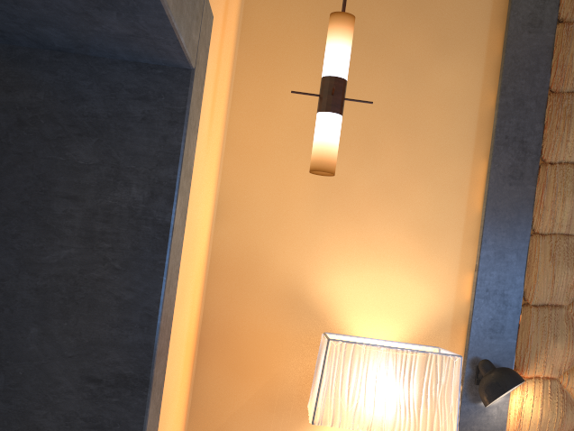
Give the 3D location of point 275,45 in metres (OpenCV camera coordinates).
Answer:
(-0.05, -0.70, 3.39)

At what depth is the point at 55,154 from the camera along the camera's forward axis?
2.09 metres

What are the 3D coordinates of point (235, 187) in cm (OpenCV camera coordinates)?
(-21, -12, 333)

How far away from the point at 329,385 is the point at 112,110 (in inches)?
46.7

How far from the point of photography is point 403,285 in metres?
3.29

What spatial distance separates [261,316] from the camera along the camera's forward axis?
3.28 meters

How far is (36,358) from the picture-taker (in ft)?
6.68

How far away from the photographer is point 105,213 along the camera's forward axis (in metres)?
2.07

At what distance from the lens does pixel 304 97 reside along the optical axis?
11.0 feet

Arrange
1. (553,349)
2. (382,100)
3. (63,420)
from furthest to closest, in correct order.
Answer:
(382,100)
(553,349)
(63,420)

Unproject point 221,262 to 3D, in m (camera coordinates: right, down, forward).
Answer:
(-0.27, 0.20, 3.30)

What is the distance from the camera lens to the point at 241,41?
339 cm

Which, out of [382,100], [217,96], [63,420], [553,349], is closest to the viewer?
[63,420]

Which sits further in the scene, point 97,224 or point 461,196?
point 461,196

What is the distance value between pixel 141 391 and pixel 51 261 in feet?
1.32

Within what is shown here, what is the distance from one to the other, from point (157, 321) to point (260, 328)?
127cm

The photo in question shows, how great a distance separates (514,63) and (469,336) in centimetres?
114

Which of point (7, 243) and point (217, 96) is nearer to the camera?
point (7, 243)

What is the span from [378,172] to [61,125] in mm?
1567

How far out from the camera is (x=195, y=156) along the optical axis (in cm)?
258

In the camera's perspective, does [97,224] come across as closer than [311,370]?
Yes

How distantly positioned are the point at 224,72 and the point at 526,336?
5.21 ft

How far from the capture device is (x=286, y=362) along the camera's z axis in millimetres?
3263
